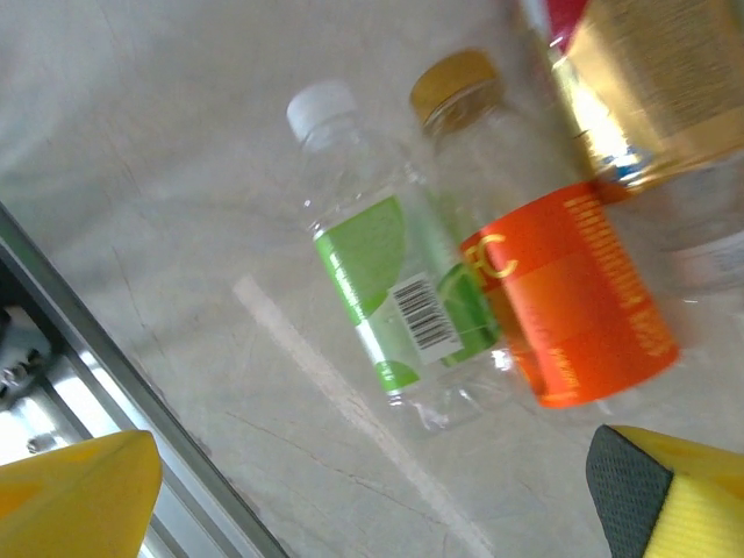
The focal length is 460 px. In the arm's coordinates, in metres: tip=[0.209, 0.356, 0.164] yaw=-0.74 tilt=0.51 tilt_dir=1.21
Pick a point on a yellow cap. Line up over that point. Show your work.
Yellow cap: pixel (466, 69)
Going straight down, the gripper lands at: (420, 370)
Gap right in the image ≈ 0.021 m
Gap up in the image ≈ 0.124 m
Image right, in the arm's axes = (cos(yaw), sin(yaw)) = (cos(-0.74), sin(-0.74)) = (0.738, -0.674)
Image up, in the arm's axes = (-sin(yaw), cos(yaw)) = (0.674, 0.738)
Move = gap right × image right + gap up × image up = 0.021 × (0.738, -0.674) + 0.124 × (0.674, 0.738) = (0.099, 0.077) m
Target = tip + move = (0.209, 0.356) + (0.099, 0.077) = (0.308, 0.433) m
Distance to move = √(0.099² + 0.077²) = 0.125 m
Lined up already (within 0.02 m)? 0.125 ≥ 0.02, so no
